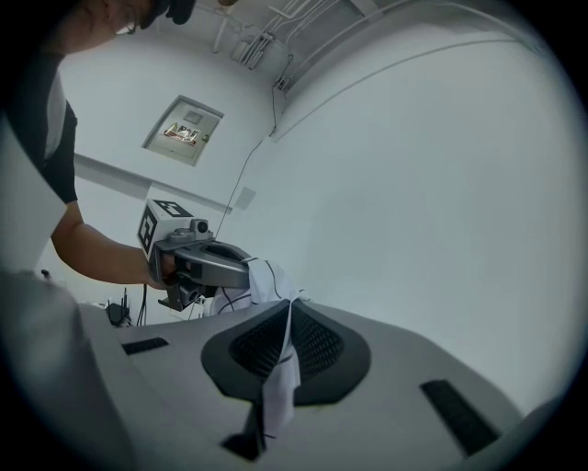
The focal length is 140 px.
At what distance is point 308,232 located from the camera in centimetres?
40.7

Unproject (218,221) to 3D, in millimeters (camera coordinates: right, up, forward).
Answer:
(-598, 100, 996)

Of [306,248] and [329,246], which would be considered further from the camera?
[306,248]

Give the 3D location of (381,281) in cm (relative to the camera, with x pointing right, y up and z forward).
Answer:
(16.0, -8.7, 22.7)

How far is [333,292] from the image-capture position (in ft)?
0.971

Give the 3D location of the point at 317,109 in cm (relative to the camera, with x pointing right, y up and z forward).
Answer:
(10.9, 62.1, 54.9)

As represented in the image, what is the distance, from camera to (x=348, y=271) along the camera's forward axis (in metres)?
0.284

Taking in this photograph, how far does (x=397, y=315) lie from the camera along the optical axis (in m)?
0.188

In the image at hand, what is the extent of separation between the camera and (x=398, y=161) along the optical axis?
24.1 centimetres

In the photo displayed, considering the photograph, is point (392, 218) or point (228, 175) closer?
point (392, 218)

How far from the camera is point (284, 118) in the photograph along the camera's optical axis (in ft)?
2.872

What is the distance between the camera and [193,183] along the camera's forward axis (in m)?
0.828

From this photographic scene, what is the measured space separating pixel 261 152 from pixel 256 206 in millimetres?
500

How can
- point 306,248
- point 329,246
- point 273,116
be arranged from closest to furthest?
point 329,246
point 306,248
point 273,116

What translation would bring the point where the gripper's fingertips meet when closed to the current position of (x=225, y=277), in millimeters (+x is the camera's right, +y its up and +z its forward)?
(-69, 6, 32)

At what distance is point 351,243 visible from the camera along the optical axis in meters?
0.295

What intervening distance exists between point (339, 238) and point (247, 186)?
0.842 metres

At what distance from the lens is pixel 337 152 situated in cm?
38.8

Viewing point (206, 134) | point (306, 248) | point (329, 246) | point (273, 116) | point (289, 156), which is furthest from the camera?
point (273, 116)

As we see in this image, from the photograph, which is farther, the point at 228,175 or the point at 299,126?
the point at 228,175

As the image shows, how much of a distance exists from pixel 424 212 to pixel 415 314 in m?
0.173

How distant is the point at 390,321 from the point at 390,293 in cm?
5.0

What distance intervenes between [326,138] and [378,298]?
518 millimetres

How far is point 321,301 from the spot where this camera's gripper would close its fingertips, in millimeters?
246

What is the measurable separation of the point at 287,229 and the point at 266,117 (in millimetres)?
1221

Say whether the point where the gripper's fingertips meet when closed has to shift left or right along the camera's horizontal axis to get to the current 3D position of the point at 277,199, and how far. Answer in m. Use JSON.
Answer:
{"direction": "left", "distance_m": 0.069}

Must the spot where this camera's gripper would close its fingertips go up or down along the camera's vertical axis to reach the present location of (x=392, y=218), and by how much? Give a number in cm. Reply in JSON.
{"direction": "up", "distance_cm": 8.3}
